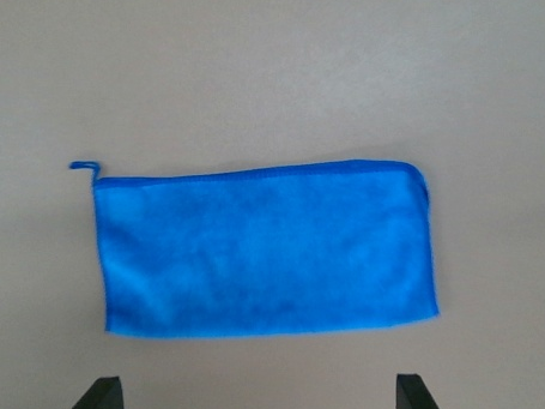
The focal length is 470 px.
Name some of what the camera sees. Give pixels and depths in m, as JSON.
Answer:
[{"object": "blue towel", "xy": [265, 251], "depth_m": 0.407}]

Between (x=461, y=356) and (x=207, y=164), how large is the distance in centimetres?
28.6

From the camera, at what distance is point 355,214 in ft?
1.301

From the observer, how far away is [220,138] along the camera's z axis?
396 millimetres

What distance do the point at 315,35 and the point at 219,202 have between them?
15.9 centimetres

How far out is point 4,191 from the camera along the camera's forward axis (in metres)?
0.408

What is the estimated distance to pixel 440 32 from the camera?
372 millimetres

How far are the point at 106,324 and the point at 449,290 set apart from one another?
31.1cm

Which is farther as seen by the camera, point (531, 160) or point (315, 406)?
point (315, 406)

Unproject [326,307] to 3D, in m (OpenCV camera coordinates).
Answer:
(0.048, 0.092, 0.411)

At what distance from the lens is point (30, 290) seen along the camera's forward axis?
421 mm

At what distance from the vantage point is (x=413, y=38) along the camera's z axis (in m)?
0.374

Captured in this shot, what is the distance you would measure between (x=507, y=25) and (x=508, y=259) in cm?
19.6

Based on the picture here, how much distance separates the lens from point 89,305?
1.383 feet

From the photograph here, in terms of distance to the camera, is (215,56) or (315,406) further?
(315,406)

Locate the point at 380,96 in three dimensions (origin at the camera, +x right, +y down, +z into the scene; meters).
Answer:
(0.089, -0.089, 0.383)

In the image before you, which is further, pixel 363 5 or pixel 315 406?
pixel 315 406

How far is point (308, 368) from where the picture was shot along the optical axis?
42.2 cm
